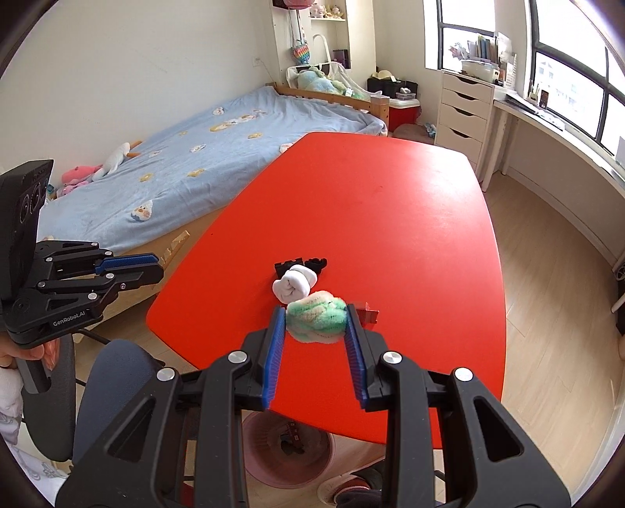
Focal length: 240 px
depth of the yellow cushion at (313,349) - not found
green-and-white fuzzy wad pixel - (316,321)
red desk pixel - (391,219)
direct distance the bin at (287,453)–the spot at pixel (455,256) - 63.3 cm
